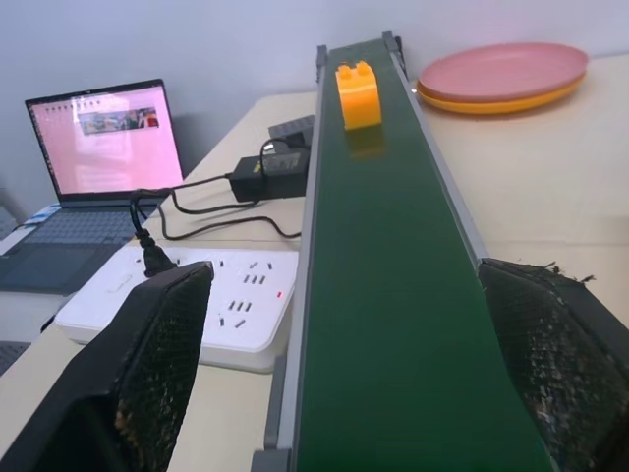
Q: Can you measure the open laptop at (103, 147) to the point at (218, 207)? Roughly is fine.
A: Approximately 0.53 m.
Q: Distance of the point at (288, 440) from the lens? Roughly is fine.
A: Its depth is about 0.14 m.
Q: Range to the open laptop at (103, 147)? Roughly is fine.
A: It's roughly 0.81 m from the lens.
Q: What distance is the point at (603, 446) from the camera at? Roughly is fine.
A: Maybe 0.06 m.
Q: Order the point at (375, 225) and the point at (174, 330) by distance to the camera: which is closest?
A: The point at (174, 330), I think.
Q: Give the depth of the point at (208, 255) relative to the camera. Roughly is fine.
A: About 0.32 m.
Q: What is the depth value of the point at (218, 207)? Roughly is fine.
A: Somewhere near 0.43 m.
